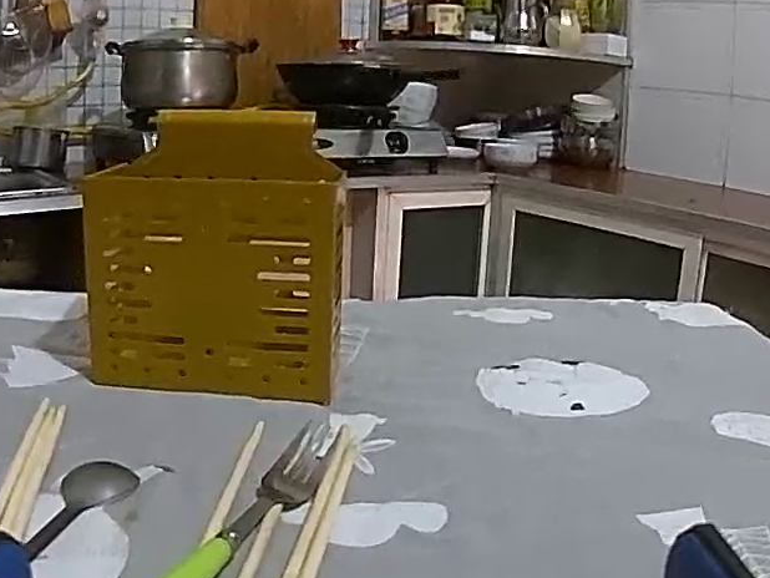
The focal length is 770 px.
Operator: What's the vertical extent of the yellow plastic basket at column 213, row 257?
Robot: ~148 millimetres.
